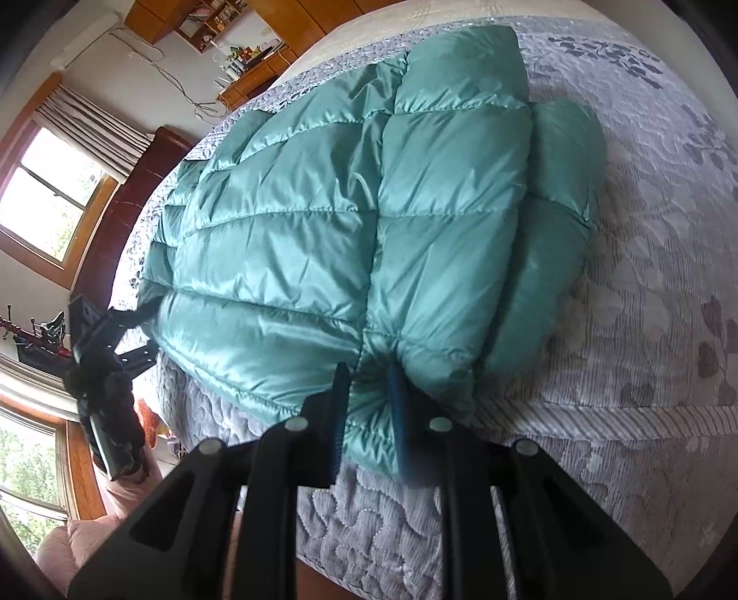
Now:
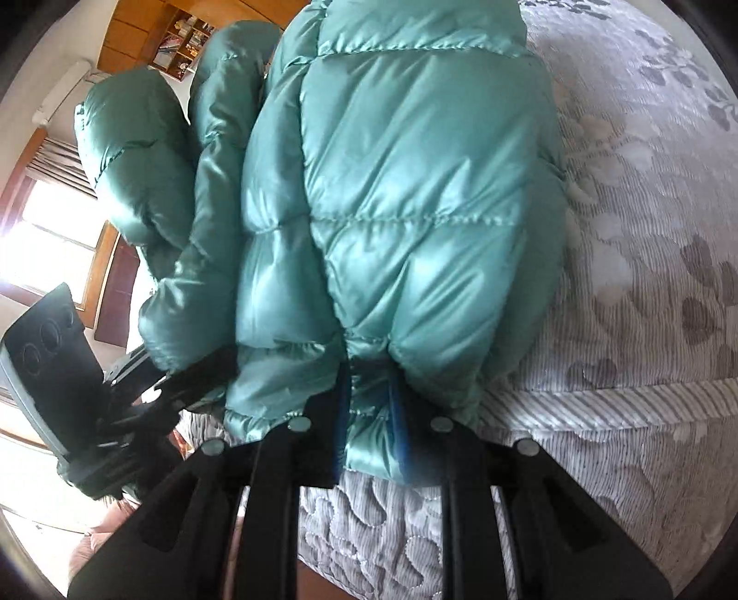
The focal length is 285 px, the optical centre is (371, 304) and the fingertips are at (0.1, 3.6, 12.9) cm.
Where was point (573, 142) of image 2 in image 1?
[631, 203]
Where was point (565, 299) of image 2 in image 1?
[622, 333]
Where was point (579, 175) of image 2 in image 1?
[636, 232]
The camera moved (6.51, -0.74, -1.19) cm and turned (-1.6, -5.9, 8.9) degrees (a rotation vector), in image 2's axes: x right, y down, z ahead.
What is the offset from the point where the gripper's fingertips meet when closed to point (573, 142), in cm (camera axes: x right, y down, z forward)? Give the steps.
In image 1: (631, 203)
Lens distortion: too large to triangulate
Depth ≈ 11.7 cm
Right of the camera ≈ 12.1 cm
Down from the camera ≈ -9.7 cm
From the fingertips = (right, down, depth) - fingertips = (12.1, -9.7, 11.7) - (0.1, 3.6, 12.9) = (12.0, -13.3, -1.2) cm
Between the fingers? no
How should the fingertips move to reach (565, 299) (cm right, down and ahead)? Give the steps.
In image 1: (622, 333)
Lens distortion: too large to triangulate
Depth ≈ 11.0 cm
Right of the camera ≈ 9.0 cm
Down from the camera ≈ -0.2 cm
From the fingertips = (right, down, depth) - fingertips = (9.0, -0.2, 11.0) - (0.1, 3.6, 12.9) = (8.9, -3.8, -1.9) cm
Between the fingers? no
